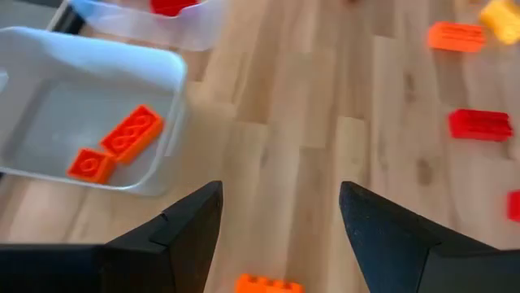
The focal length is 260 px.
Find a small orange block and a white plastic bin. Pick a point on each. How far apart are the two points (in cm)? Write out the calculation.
Small orange block: at (91, 169), depth ≈ 26.8 cm
White plastic bin: at (188, 31), depth ≈ 32.5 cm
Offset in the image plane ≈ 18.7 cm
Depth offset = 32.5 - 26.8 = 5.7 cm
Total distance = √(offset in the image plane² + depth offset²) = √(18.7² + 5.7²) = 19.5 cm
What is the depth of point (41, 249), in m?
0.035
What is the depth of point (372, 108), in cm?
33.9
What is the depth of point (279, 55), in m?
0.362
